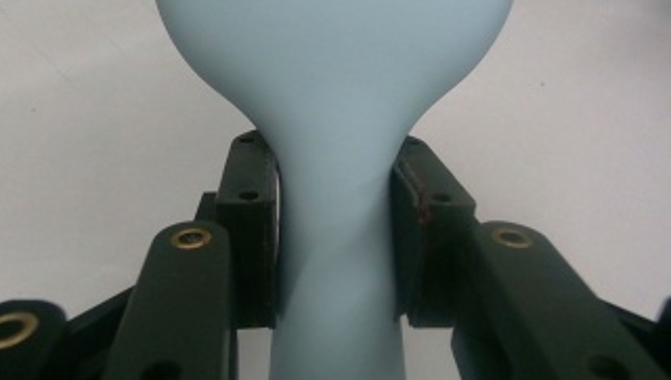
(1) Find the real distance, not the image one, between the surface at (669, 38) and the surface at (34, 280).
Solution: about 0.37 metres
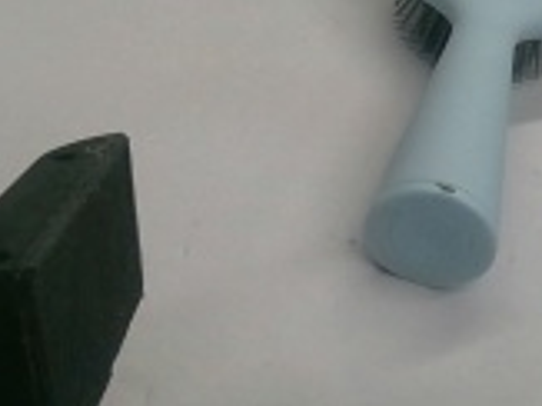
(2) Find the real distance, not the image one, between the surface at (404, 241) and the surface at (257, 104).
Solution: about 0.08 metres
